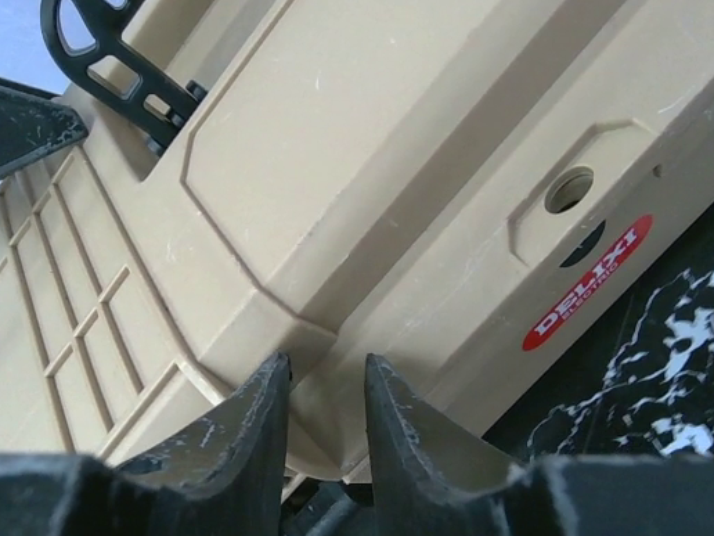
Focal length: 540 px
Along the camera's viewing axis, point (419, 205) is 0.14 m out.
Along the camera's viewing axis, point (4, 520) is 0.03 m out.
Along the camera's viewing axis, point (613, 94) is 0.13 m out.
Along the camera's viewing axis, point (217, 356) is 0.15 m out.
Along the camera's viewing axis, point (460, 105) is 0.14 m out.
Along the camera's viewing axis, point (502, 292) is 0.14 m out.
